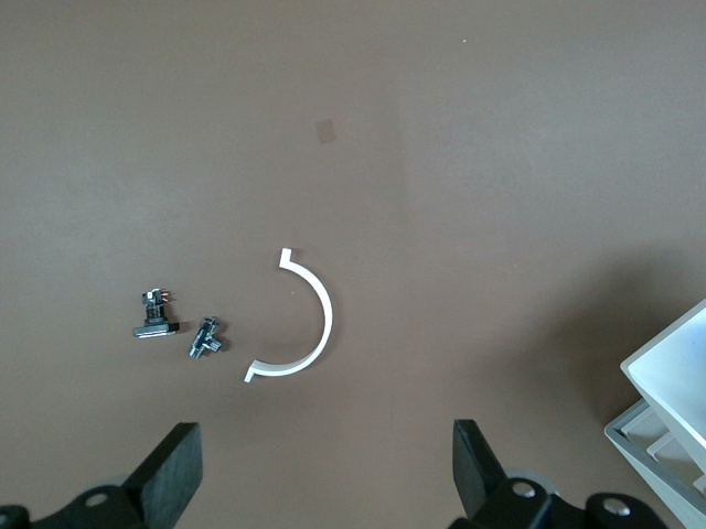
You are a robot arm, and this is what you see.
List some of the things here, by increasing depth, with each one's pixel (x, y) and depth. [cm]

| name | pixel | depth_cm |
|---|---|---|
| white plastic bin | [639, 433] | 57.6 |
| white curved plastic part | [258, 367] | 60.8 |

